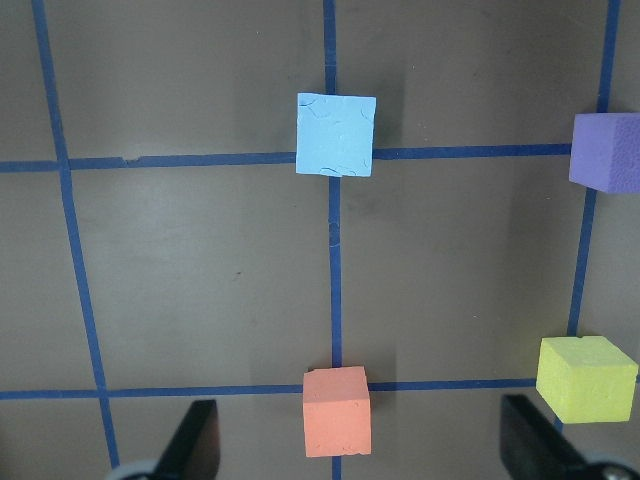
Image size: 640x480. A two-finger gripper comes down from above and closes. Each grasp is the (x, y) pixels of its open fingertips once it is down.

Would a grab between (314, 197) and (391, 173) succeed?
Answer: No

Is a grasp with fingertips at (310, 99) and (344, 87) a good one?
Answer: No

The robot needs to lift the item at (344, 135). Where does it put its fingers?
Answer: [[285, 133], [382, 136]]

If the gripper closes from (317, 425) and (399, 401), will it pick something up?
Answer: No

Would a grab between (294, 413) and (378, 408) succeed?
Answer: Yes

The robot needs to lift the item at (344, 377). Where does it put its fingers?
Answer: [[294, 411], [377, 406]]

